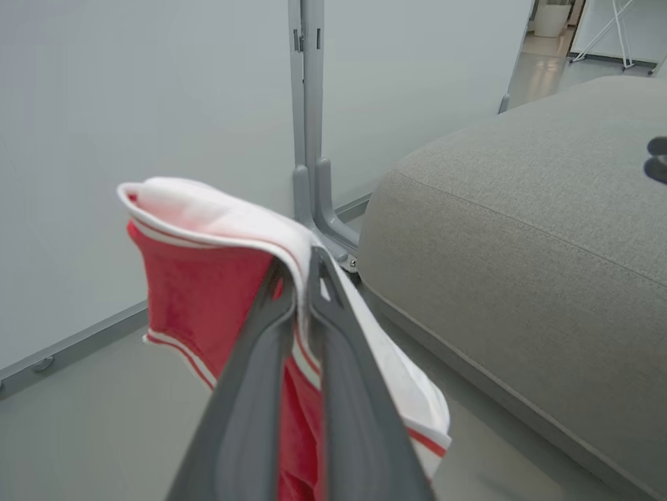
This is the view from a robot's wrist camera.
[request] How far into the scene is pixel (445,355), counting from the camera? Measure in millimetres. Answer in JSON.
[reply] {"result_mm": 545}
[request] I need the actual distance from pixel (445,355) to pixel (411,195), not the on-screen one. Measure in millimetres. Answer in JSON.
[reply] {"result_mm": 248}
[request] Is pixel (622,369) in excess of 250 mm from the lens? Answer in JSON.
[reply] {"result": true}
